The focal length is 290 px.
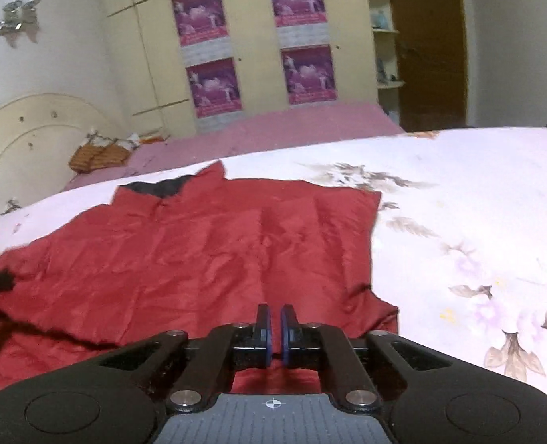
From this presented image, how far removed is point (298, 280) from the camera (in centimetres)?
17.2

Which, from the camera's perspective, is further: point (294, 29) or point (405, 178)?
point (294, 29)

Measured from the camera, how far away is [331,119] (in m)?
1.532

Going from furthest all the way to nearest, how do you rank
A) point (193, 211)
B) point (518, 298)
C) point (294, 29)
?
point (294, 29) → point (193, 211) → point (518, 298)

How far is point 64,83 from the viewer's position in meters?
1.373

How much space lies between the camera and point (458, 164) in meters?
0.352

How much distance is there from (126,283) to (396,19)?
2934 mm

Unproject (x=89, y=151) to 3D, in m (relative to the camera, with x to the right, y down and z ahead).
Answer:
(-1.160, -0.456, 1.552)

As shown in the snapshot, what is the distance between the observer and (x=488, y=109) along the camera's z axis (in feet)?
7.128

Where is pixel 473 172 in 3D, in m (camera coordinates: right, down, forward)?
(0.273, -0.071, 0.330)

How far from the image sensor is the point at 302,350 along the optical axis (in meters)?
0.087

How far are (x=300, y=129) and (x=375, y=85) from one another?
1.110 m

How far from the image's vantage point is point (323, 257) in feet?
0.622

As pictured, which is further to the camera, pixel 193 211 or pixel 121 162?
pixel 121 162

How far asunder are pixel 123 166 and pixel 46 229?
133.6 centimetres

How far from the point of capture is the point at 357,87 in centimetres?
211.3

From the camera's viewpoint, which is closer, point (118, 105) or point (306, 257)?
point (306, 257)

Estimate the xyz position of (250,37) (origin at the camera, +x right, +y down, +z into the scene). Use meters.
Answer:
(-0.170, -1.419, 1.928)

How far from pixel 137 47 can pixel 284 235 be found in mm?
2511

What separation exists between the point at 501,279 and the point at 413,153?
26.5cm

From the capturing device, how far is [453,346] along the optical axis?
15.3 centimetres

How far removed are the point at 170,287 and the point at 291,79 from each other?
2.263m

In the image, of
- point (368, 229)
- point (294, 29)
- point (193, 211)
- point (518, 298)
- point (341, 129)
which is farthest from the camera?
point (294, 29)
